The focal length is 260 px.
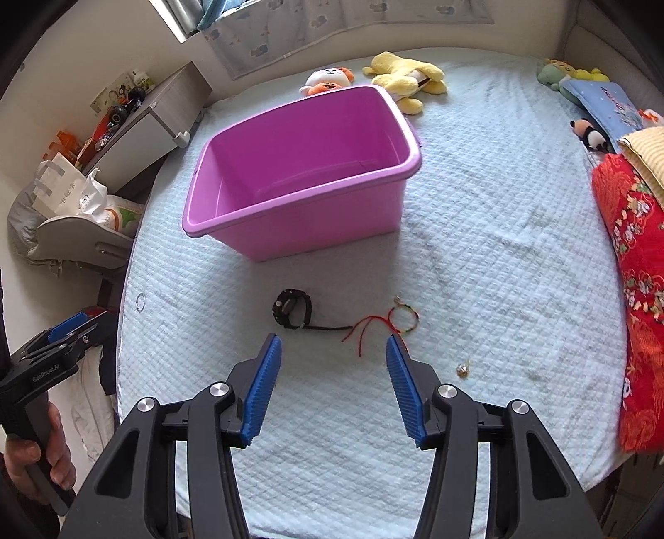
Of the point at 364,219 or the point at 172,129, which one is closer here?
the point at 364,219

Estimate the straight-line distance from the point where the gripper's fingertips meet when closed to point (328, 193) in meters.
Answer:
0.22

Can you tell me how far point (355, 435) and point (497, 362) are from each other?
25.5 centimetres

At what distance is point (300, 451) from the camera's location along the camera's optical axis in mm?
364

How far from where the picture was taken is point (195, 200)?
36.6cm

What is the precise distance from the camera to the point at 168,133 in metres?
0.61

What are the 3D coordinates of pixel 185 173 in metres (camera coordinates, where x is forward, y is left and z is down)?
(0.699, 0.496, -0.368)

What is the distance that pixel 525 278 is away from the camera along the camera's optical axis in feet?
1.19

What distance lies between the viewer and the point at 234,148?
44.5 cm

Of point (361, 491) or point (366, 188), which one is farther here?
point (361, 491)

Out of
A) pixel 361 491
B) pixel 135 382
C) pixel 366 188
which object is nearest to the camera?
pixel 366 188

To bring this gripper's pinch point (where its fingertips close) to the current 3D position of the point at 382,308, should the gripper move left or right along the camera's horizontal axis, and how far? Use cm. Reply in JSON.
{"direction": "right", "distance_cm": 7.9}

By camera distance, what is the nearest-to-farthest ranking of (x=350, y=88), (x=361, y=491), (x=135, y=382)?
1. (x=361, y=491)
2. (x=350, y=88)
3. (x=135, y=382)

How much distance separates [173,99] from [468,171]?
0.95 meters

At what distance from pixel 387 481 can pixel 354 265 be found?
0.38 m

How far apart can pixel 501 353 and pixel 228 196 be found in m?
0.58

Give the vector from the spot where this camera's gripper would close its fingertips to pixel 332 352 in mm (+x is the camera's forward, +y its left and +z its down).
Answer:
(279, 2, 77)

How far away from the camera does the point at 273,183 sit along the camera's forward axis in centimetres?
55.8

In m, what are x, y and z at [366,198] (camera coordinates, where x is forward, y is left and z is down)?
(0.330, -0.044, -0.115)

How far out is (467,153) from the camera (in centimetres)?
47.1

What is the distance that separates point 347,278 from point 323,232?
0.09m

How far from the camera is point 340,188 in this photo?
0.29 m

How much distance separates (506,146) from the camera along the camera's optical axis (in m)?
0.45

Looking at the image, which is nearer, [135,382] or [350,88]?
[350,88]

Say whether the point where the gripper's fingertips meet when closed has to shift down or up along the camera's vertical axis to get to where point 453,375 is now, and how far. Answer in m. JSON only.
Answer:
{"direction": "down", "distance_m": 0.106}

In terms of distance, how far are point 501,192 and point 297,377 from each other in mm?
537

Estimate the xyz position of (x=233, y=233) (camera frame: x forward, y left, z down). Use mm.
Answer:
(369, 155, -77)
